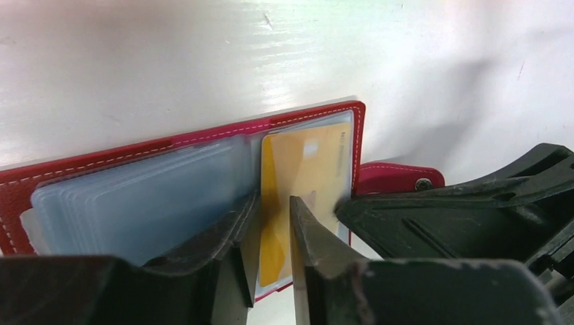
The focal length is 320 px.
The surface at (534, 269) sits 5.5 inches from the camera.
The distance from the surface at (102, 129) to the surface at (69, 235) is 1.5 inches.
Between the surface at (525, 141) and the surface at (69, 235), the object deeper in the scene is the surface at (525, 141).
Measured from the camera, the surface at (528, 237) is 5.8 inches away.
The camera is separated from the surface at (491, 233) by 6.1 inches.
